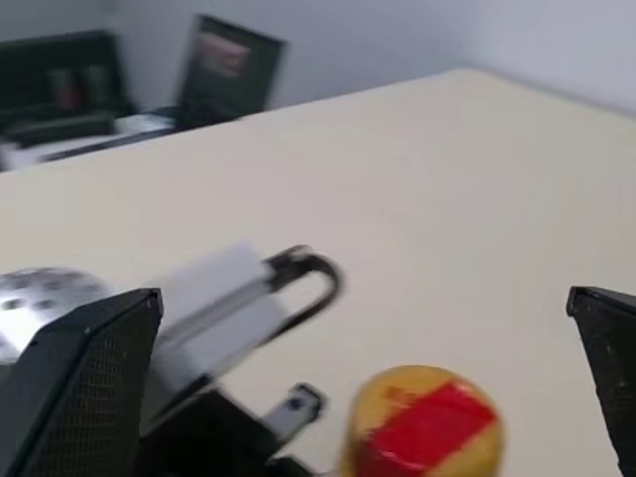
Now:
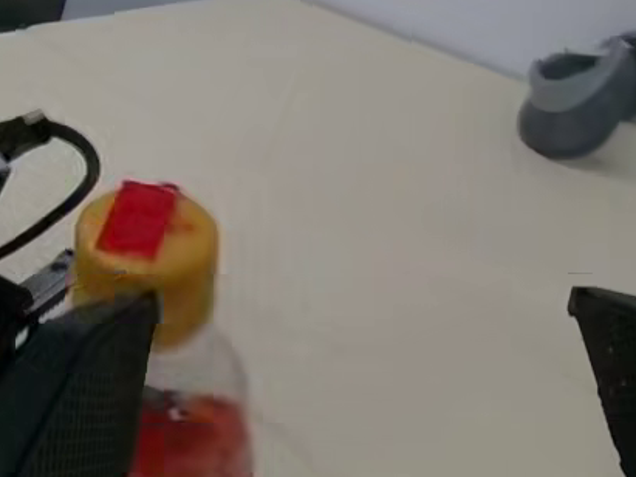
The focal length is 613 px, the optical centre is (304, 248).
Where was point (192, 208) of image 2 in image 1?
moved
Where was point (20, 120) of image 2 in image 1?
[286, 256]
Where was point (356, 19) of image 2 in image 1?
[567, 98]
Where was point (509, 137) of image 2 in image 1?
out of view
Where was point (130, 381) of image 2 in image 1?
on the gripper
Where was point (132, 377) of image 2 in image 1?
on the gripper
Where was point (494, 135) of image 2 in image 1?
out of view
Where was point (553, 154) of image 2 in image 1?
out of view
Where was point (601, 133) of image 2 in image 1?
out of view
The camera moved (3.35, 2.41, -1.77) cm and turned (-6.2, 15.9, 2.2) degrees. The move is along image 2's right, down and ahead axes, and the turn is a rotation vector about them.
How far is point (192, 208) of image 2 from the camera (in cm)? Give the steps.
Match in image 1: it moved, so can't triangulate
Estimated depth ~ 12.2 cm
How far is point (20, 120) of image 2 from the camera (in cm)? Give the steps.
Match in image 1: (286, 256)
Lens distortion: small
With the camera's turn undone = (286, 256) rotated by (6.2, -15.9, -2.2) degrees = (108, 192)
Shift in x = 108 - 20 = 88 px
Pixels from centre = 108 - 304 = -196 px
Depth = (focal length * move right - pixels from centre * move ahead) / shift = (613 * 3.35 - (-196) * (-1.77)) / 88 = (2053.55 - 346.92) / 88 = 1706.63 / 88 = 19.4 cm
